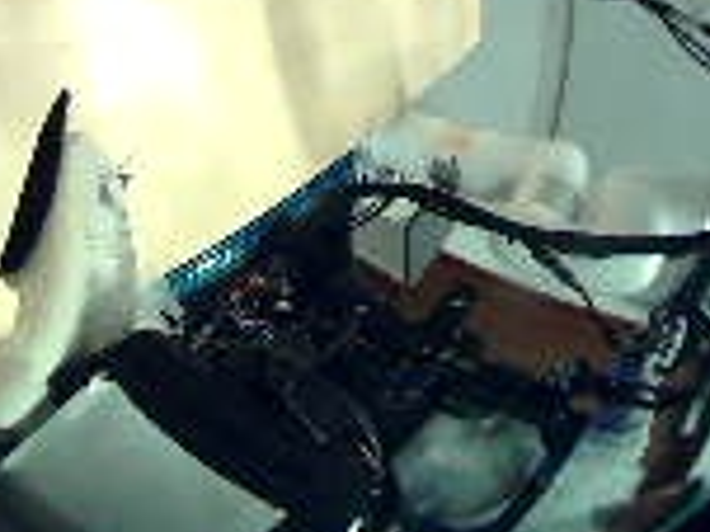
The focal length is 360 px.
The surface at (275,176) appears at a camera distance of 376 millimeters.
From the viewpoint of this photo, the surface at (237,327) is 658 millimeters away.
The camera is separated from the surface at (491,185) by 478 millimeters.
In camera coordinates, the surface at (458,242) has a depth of 1867 millimeters.
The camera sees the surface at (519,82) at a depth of 1143 millimeters.
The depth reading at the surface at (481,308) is 1693 millimeters.
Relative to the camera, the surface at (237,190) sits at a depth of 348 millimeters.
